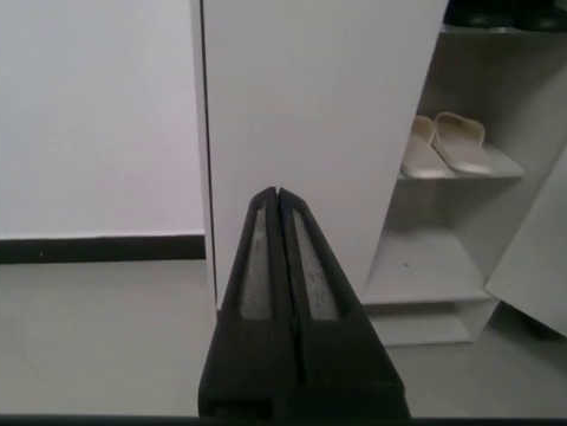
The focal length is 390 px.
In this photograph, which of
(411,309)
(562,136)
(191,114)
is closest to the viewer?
(562,136)

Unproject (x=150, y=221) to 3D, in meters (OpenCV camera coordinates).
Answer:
(-0.264, 0.018, 0.745)

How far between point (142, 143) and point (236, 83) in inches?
13.61

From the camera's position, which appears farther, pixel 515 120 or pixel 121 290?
pixel 121 290

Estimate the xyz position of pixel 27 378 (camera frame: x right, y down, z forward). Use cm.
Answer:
(-42.3, 27.3, 59.6)

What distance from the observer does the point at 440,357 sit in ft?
2.340

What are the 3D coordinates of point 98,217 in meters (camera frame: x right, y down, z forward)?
(-0.359, 0.008, 0.719)

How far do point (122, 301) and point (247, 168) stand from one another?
45.0 centimetres

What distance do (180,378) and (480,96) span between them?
67.9 centimetres

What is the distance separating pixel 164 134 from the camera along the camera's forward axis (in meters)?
0.648

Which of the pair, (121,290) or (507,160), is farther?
(121,290)

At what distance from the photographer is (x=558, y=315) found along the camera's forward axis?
584mm

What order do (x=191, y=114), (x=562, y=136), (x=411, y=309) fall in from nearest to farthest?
(x=562, y=136) < (x=191, y=114) < (x=411, y=309)

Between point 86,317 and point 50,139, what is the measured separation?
327mm

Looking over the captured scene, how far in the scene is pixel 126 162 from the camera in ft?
2.187

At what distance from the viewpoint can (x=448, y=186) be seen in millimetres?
761

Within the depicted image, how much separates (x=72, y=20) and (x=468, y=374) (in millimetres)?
846

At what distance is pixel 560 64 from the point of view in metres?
0.518

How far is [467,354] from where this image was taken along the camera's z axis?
0.724 meters

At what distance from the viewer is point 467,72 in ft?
2.202

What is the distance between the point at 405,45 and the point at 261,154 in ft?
0.566

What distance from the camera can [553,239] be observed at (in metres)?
0.547
